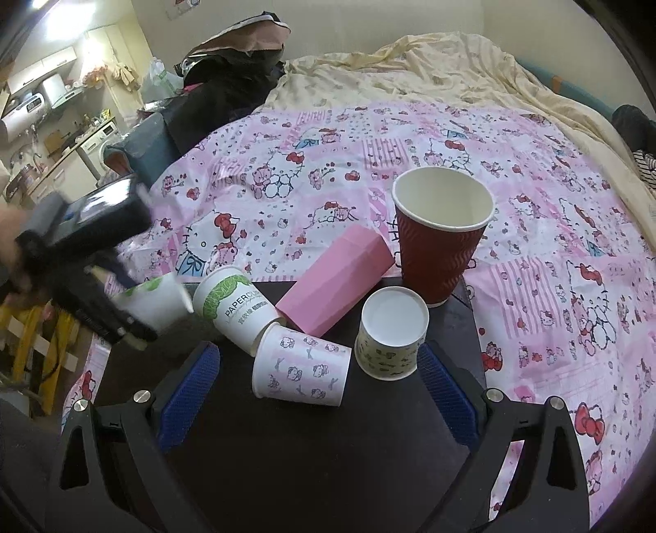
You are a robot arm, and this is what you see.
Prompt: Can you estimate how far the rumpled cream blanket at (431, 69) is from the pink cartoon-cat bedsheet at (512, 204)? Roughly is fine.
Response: 38 inches

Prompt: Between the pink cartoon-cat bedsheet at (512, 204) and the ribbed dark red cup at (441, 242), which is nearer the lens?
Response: The ribbed dark red cup

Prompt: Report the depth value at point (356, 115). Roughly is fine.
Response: 23 inches

